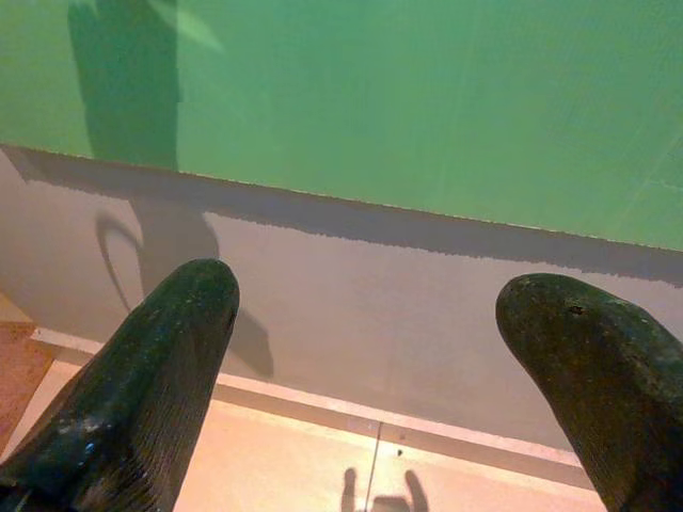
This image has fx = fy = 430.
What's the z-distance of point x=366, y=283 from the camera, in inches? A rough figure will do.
It's roughly 17 inches from the lens.
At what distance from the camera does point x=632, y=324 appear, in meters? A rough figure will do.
It's about 0.07 meters away.
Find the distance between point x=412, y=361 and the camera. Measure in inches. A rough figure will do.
Roughly 21 inches from the viewpoint.
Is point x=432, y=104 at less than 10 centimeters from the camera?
No
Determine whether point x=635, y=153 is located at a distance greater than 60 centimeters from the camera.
No
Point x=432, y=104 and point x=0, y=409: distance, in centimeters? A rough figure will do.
Approximately 94 centimeters.
